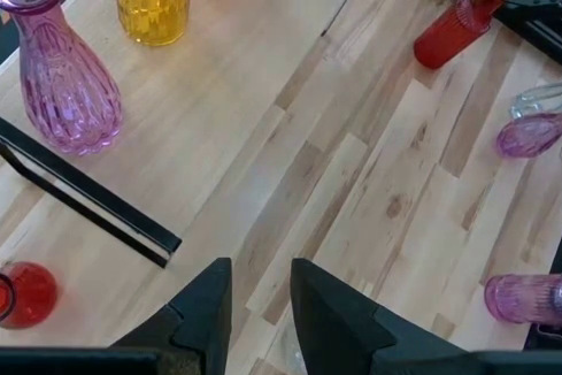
Suppose the ribbed pink vase seen at (67, 84) leans over sideways onto the yellow vase seen at (154, 18). Which side of the ribbed pink vase seen at (67, 84) should be propped, left or right, camera's view?
a: left
b: right
b
If the camera image were flipped horizontally, on which side of the yellow vase seen at (154, 18) would the red vase seen at (6, 297) appear, right or left?
a: left
b: right
b
If something struck the red vase seen at (6, 297) on its right as seen in the photo, would the red vase seen at (6, 297) move toward the middle or the edge of the frame?
a: the middle
b: the edge
b
Turning the photo upside down by flipping it top to bottom, on which side would the ribbed pink vase seen at (67, 84) appear, right or left?
a: right
b: left
b
